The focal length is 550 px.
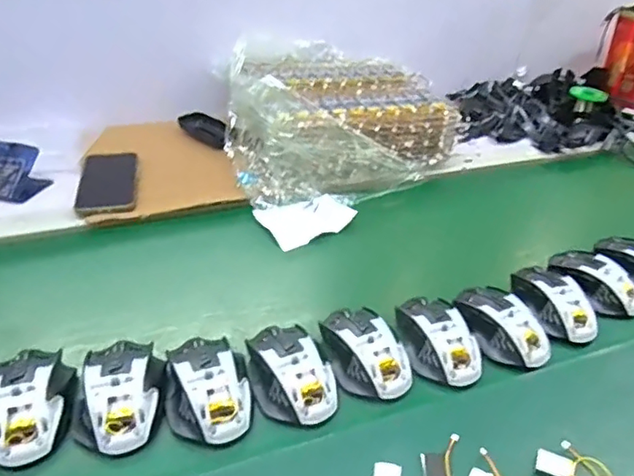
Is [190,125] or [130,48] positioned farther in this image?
[130,48]

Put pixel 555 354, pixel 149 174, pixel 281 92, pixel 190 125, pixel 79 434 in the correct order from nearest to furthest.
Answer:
1. pixel 79 434
2. pixel 555 354
3. pixel 281 92
4. pixel 149 174
5. pixel 190 125

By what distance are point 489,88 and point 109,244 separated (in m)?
0.80

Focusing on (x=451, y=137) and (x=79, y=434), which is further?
(x=451, y=137)

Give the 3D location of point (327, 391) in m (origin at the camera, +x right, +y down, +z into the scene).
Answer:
(0.010, 0.141, 0.506)

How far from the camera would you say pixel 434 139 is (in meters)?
0.87

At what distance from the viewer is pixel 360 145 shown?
81.4cm

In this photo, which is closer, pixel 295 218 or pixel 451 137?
pixel 295 218

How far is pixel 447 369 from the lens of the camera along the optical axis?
0.53 meters

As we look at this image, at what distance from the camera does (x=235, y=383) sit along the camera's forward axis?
0.50 meters

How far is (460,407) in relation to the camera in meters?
0.51

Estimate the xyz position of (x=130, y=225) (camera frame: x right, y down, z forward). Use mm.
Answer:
(-246, -17, 746)

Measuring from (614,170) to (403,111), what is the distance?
51.2 centimetres

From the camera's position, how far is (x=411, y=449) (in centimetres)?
46.2

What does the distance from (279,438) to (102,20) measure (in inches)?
35.14

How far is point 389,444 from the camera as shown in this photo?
18.37 inches

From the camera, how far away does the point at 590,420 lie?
51.6 centimetres

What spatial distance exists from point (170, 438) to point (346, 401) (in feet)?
0.53

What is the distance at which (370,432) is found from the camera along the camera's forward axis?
480 millimetres

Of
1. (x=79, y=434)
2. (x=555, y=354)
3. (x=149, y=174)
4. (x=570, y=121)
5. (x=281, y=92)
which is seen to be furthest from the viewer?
(x=570, y=121)

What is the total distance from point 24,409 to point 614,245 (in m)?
0.69

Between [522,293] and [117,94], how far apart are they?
96.0 cm

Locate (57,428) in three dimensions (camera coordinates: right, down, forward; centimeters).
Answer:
(-21.8, 16.0, 47.5)
